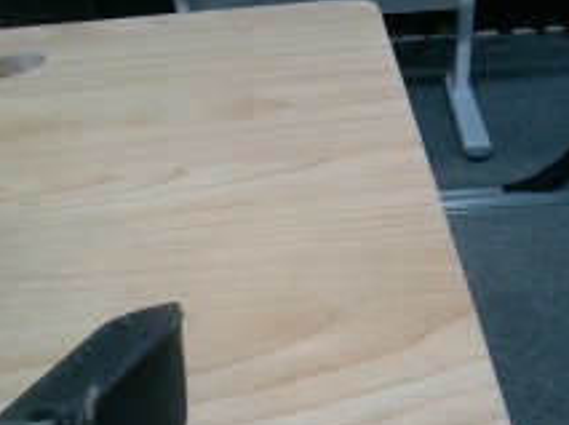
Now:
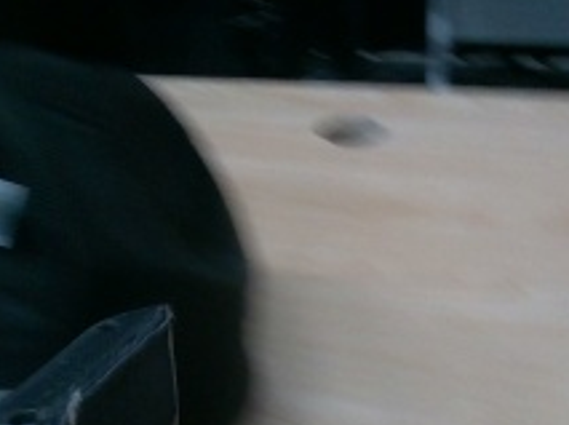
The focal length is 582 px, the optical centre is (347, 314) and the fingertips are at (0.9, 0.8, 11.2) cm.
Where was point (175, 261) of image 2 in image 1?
out of view
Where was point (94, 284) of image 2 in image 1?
out of view
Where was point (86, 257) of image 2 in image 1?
out of view
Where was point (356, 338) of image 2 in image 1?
out of view
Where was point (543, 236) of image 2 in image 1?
[215, 121]
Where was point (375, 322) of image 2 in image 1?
out of view
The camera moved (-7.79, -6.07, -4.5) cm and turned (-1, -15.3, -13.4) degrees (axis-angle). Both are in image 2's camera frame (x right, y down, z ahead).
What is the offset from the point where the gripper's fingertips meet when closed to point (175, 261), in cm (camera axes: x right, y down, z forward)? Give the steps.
Match in image 1: out of view, so can't triangulate
Depth ≈ 17.5 cm
Right of the camera = (x − centre x) × depth / focal length = (175 − 347) × 17.5 / 582 = -5.2 cm
Down from the camera = (y − centre y) × depth / focal length = (261 − 314) × 17.5 / 582 = -1.6 cm
From the fingertips = (right, down, depth) − fingertips = (-5.2, -1.6, 17.5) − (0.9, 0.8, 11.2) = (-6.1, -2.4, 6.3) cm
Would the fingertips close on that exact spot? no
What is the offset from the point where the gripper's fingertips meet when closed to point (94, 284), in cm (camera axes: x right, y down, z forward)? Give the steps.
Match in image 1: out of view, so can't triangulate
Depth ≈ 15.4 cm
Right of the camera = (x − centre x) × depth / focal length = (94 − 347) × 15.4 / 582 = -6.7 cm
Down from the camera = (y − centre y) × depth / focal length = (284 − 314) × 15.4 / 582 = -0.8 cm
From the fingertips = (right, down, depth) − fingertips = (-6.7, -0.8, 15.4) − (0.9, 0.8, 11.2) = (-7.6, -1.6, 4.2) cm
Would the fingertips close on that exact spot? no
